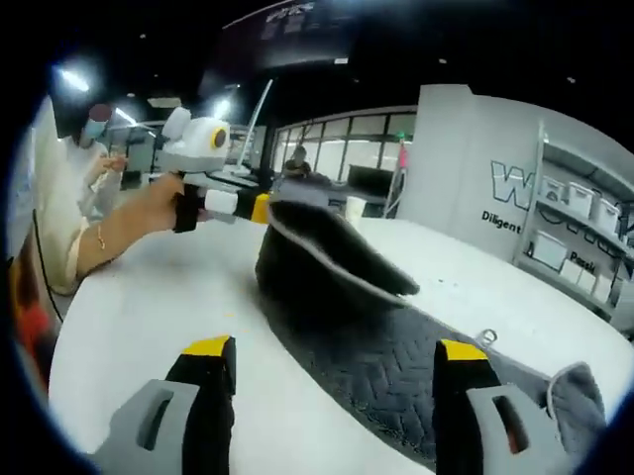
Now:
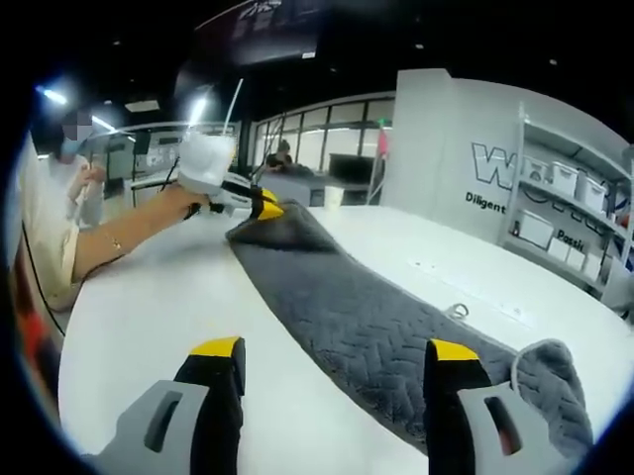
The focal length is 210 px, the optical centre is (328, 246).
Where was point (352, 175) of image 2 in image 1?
[369, 188]
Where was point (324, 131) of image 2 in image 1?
[344, 141]
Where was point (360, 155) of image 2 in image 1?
[379, 168]
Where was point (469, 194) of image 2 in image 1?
[485, 213]
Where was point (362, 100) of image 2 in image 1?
[384, 113]
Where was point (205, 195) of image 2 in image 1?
moved
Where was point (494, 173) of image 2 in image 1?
[512, 192]
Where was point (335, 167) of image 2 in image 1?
[353, 179]
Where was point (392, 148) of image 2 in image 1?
[412, 163]
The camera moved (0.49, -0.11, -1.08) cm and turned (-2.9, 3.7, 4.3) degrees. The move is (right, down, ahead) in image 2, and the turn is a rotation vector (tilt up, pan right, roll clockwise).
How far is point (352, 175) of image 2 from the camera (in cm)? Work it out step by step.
Same point in image 1: (369, 188)
Lens distortion: small
Corrected for the turn = (369, 188) rotated by (2.9, -3.7, -4.3) degrees = (351, 175)
Disparity in x = 351 - 352 = -1 px, too small to triangulate
Estimated depth: about 349.3 cm
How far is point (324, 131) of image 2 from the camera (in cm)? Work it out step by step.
Same point in image 1: (344, 141)
Lens distortion: too large to triangulate
Estimated depth: about 417.3 cm
